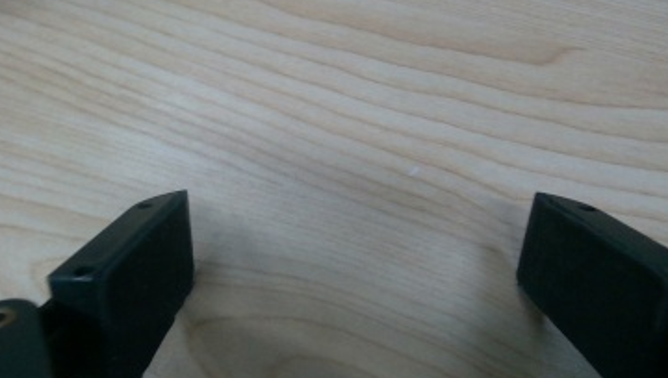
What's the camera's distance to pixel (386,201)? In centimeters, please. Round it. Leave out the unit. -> 11
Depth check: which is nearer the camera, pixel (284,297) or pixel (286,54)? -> pixel (284,297)
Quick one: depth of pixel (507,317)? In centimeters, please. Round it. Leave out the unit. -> 10
